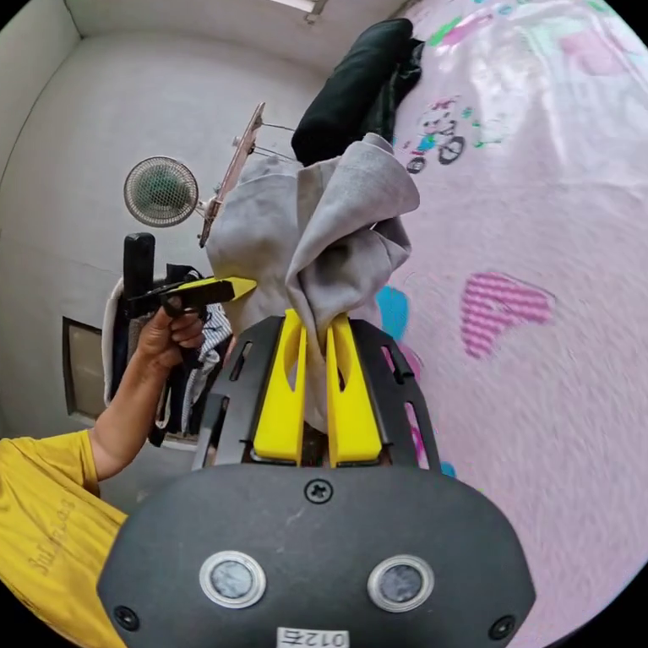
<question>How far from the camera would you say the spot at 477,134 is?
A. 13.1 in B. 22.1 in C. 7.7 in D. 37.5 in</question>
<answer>C</answer>
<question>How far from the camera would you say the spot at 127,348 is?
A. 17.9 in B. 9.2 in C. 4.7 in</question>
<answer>A</answer>
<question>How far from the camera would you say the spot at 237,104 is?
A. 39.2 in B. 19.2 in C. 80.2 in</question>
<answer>A</answer>
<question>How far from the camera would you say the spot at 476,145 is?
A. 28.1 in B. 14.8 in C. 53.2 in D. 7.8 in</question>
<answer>D</answer>
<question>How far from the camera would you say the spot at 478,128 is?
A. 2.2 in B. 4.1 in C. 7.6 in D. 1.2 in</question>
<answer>C</answer>
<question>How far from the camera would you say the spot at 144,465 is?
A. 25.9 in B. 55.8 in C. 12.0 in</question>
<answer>B</answer>
